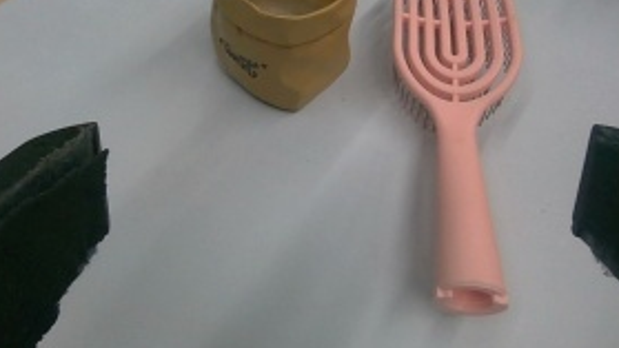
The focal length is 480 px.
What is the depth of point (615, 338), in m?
0.222
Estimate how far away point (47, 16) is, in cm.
33.8
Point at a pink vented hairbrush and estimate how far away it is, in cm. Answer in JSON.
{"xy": [455, 45], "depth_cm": 28.4}
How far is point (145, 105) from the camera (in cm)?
29.3
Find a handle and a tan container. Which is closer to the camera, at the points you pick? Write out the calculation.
Handle: pixel (469, 289), depth ≈ 19.9 cm
Tan container: pixel (282, 25), depth ≈ 23.2 cm
Compare the depths: 19.9 < 23.2
Closer: handle
